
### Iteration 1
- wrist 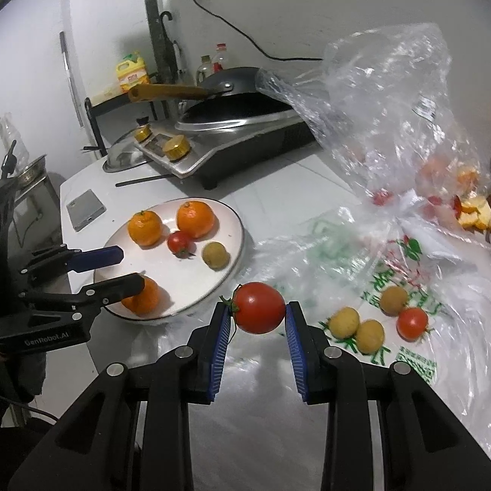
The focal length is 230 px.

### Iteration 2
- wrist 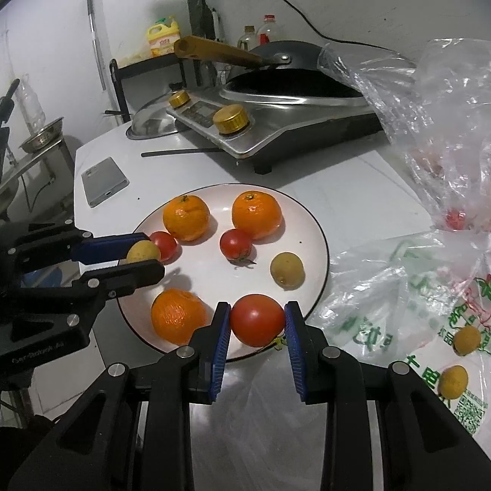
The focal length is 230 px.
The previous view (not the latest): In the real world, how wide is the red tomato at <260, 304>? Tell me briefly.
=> 2.7 centimetres wide.
